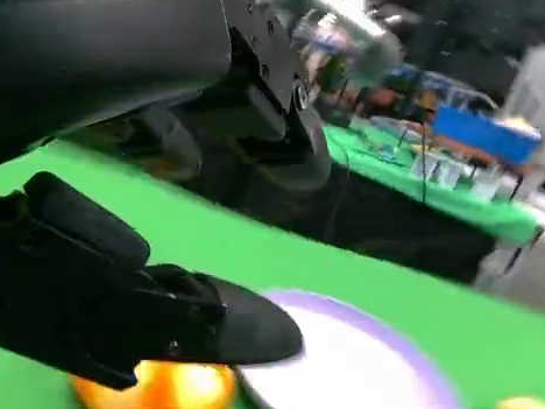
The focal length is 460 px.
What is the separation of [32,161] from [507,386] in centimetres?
64.3

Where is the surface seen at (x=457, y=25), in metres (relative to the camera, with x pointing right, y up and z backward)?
(0.927, 0.909, -2.363)

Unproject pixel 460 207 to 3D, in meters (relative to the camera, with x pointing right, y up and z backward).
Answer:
(0.426, -0.008, -1.073)

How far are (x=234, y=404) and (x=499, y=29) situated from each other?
2.52 meters

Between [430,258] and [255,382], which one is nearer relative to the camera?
[255,382]

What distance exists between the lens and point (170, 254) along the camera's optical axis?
503 mm

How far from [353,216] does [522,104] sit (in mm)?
957

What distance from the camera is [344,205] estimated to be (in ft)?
3.53

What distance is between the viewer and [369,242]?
1106 mm

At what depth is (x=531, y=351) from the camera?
0.57 meters

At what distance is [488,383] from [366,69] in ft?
4.66

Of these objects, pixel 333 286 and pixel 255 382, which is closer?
pixel 255 382

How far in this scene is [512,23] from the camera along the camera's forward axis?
2.30 metres

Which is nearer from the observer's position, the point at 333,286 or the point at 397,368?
the point at 397,368

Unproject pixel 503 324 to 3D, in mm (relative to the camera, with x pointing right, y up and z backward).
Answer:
(303, -158, -621)

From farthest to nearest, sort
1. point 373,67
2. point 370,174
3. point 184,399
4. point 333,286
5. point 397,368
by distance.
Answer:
point 373,67, point 370,174, point 333,286, point 397,368, point 184,399

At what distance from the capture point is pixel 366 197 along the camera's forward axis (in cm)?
107.1

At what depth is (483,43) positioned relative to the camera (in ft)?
7.76

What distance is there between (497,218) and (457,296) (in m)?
0.49

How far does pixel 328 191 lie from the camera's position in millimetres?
1065

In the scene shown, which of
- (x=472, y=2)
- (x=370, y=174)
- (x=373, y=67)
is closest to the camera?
(x=370, y=174)

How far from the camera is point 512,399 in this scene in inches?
16.24

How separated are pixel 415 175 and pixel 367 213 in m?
0.14
